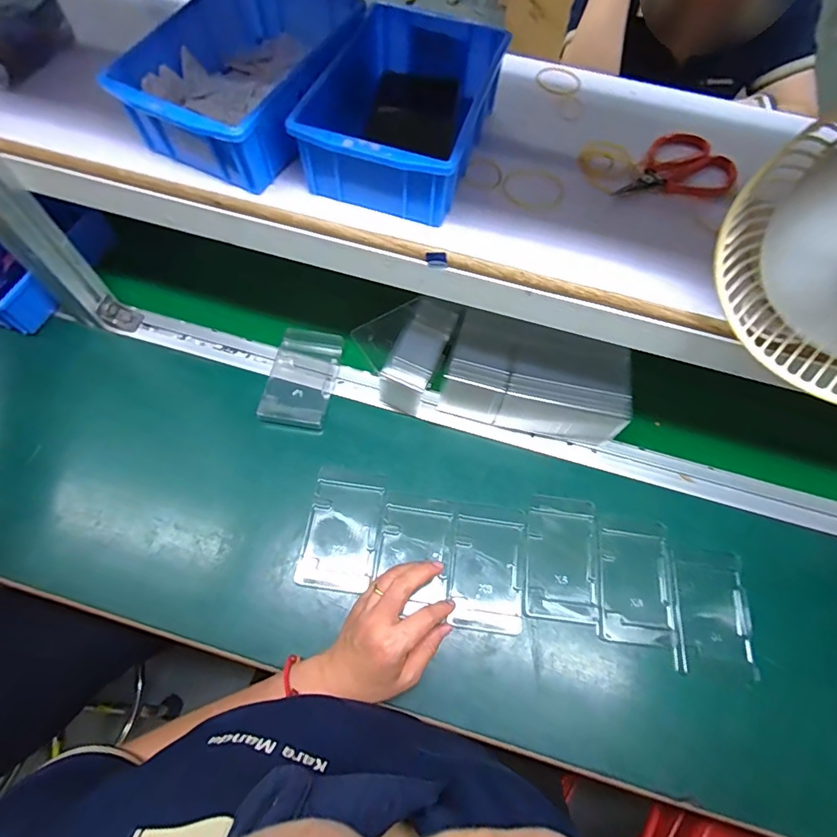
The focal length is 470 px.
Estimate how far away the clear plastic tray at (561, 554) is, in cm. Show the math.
Edge pixels: (562, 498), (561, 622)
Real span ≈ 13.3 cm
Span in the image = sqrt((562 - 561)^2 + (622 - 498)^2) = 124 px
Distance from the camera = focal length * real span / span in the image = 470 * 13.3 / 124 = 50.4 cm
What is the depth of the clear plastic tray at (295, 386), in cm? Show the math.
Edge pixels: (316, 331), (287, 425)
Real span ≈ 12.3 cm
Span in the image = sqrt((316 - 287)^2 + (425 - 331)^2) = 98 px
Distance from the camera = focal length * real span / span in the image = 470 * 12.3 / 98 = 59.0 cm
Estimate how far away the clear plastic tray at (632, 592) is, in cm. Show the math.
Edge pixels: (632, 520), (636, 646)
Real span ≈ 13.3 cm
Span in the image = sqrt((636 - 632)^2 + (646 - 520)^2) = 126 px
Distance from the camera = focal length * real span / span in the image = 470 * 13.3 / 126 = 49.6 cm
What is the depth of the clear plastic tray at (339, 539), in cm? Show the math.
Edge pixels: (353, 474), (329, 591)
Real span ≈ 12.9 cm
Span in the image = sqrt((353 - 329)^2 + (591 - 474)^2) = 119 px
Distance from the camera = focal length * real span / span in the image = 470 * 12.9 / 119 = 50.9 cm
